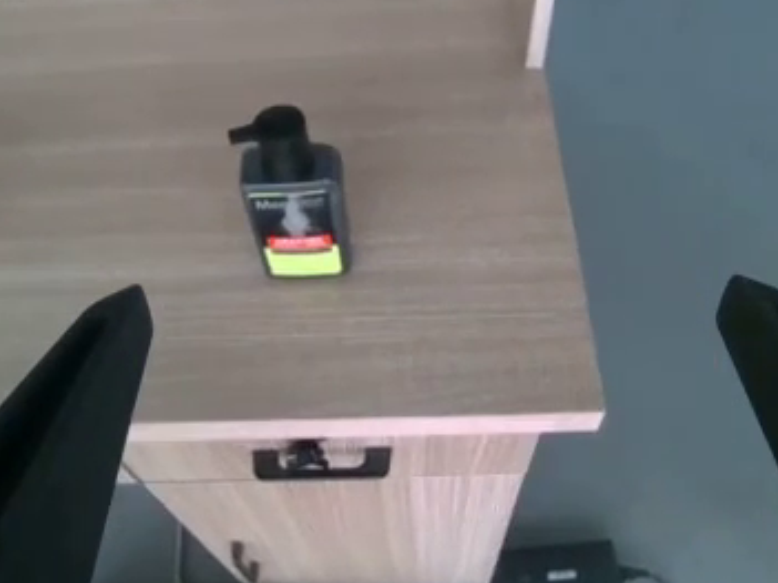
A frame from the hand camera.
The physical width of the bottle at [291, 167] comes out to 6.2 cm.
From the viewpoint of this photo, the bottle at [291, 167] is 43.1 cm away.
